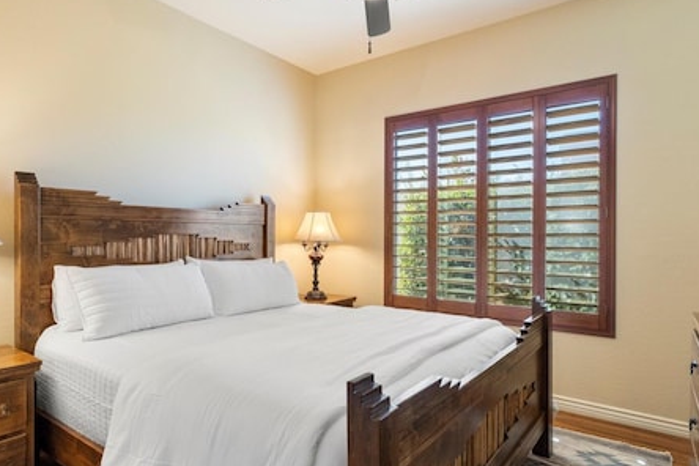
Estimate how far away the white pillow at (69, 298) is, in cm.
242.4
